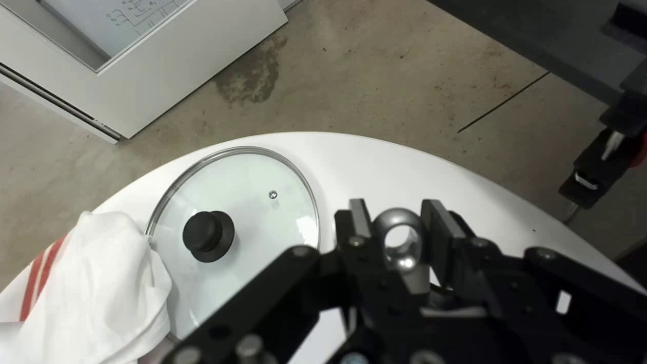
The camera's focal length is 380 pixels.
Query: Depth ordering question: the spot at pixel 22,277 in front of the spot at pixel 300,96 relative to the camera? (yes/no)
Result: yes
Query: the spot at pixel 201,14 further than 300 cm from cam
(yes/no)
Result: no
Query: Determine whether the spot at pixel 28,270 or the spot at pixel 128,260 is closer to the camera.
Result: the spot at pixel 128,260
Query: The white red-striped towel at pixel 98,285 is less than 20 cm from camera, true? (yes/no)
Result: no
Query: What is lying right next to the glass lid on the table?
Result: A white cloth with red stripes is next to the glass lid.
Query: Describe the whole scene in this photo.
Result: A white table with a curved edge holds a round glass lid with a black knob and a crumpled white cloth with red stripes. A dark gripper reaches in from the bottom of the view. Beyond the table is a stained, concrete-looking floor, with a white panel-like object at the upper left and dark equipment at the right.
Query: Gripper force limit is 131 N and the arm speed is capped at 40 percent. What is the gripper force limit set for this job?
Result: 131 N
